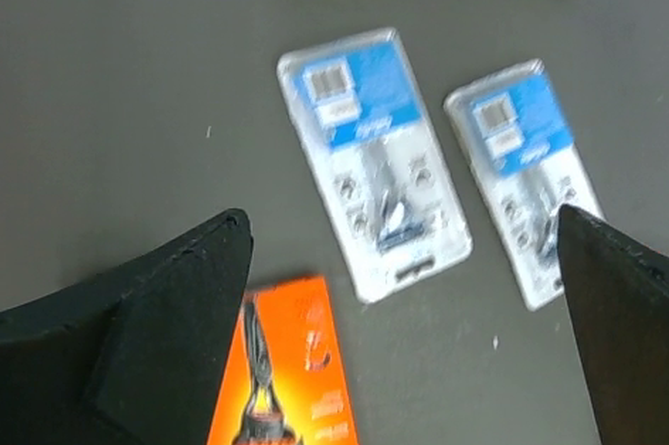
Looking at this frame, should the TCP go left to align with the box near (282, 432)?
yes
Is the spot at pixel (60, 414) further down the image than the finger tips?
yes
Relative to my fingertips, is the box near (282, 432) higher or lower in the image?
lower
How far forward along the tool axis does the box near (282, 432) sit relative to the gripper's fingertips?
~0.5 in
